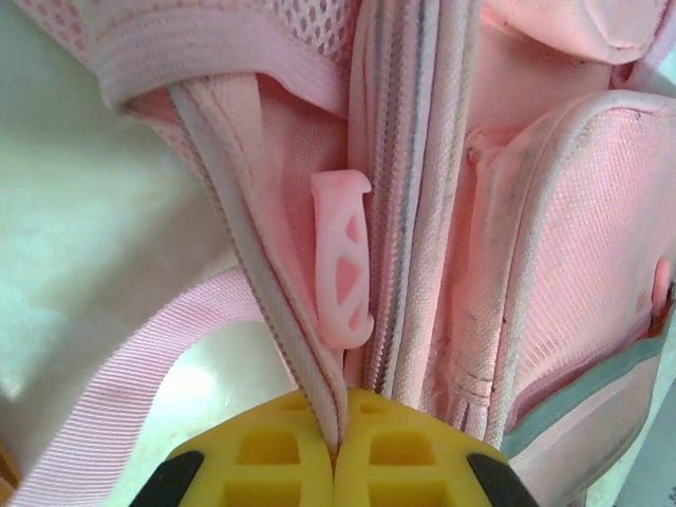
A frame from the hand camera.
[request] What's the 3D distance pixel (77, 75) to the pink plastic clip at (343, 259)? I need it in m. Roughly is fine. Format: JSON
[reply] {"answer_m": 0.09}
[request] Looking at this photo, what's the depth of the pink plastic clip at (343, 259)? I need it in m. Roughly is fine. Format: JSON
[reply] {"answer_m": 0.08}
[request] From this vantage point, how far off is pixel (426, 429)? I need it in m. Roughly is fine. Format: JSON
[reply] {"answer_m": 0.07}
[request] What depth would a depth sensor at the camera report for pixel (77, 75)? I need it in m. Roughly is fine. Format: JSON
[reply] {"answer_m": 0.11}
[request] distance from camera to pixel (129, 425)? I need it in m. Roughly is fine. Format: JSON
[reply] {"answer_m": 0.13}
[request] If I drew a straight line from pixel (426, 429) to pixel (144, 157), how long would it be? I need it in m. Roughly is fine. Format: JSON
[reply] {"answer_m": 0.11}
